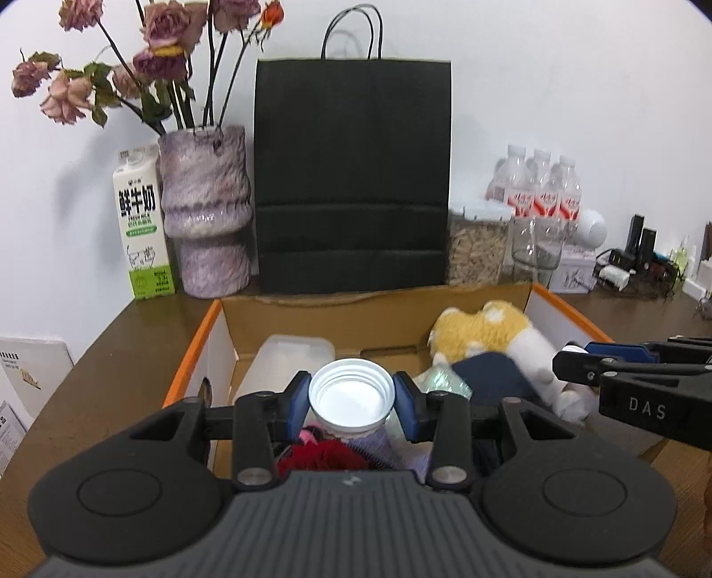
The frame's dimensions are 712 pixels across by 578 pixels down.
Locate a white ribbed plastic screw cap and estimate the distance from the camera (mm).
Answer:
[352,396], 139 mm

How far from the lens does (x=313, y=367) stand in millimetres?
256

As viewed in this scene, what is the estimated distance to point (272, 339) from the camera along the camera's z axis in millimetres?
282

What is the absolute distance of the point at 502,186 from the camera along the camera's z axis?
497 millimetres

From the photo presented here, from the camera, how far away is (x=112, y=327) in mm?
379

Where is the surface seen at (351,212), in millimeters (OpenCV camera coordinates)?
(-3, -111, 426)

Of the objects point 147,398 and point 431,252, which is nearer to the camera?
point 147,398

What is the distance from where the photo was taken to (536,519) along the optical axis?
0.136 ft

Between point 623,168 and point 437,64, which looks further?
point 623,168

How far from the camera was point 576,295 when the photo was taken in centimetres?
47.0

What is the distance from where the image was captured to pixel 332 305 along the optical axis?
1.016 feet

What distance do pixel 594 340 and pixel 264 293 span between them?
15.93 inches

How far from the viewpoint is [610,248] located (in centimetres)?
60.5

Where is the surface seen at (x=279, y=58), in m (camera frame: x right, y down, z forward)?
(-0.116, -0.376, 0.413)

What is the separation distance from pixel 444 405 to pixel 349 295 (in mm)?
221

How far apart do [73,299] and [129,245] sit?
0.325 m

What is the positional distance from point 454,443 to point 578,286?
54.6cm

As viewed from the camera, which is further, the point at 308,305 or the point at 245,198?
the point at 245,198
